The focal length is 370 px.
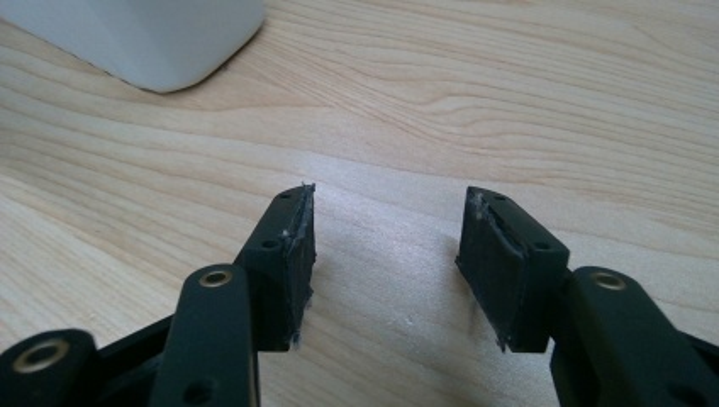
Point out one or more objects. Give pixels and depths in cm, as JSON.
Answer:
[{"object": "container", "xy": [144, 38], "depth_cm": 12.6}]

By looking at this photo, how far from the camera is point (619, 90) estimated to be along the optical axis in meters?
0.14

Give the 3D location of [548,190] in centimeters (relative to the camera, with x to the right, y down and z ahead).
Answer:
(6.2, -0.4, 12.1)

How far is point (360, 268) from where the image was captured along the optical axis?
11.1 cm

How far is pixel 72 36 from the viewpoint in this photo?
142 millimetres

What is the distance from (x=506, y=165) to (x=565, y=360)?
0.07 metres

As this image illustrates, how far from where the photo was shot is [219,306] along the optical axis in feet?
0.20

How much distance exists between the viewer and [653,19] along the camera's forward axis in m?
0.16

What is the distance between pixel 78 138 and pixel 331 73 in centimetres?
10.3

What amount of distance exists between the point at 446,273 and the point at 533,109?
75 millimetres

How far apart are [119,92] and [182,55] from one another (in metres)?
0.04

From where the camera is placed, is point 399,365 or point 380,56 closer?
point 399,365

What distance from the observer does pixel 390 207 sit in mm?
121

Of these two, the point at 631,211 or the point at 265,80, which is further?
the point at 265,80

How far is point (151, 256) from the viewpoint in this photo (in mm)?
117

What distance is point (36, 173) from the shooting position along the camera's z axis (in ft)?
0.45

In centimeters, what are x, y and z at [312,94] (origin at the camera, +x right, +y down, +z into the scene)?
(-1.8, -4.4, 14.8)

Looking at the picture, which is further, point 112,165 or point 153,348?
point 112,165
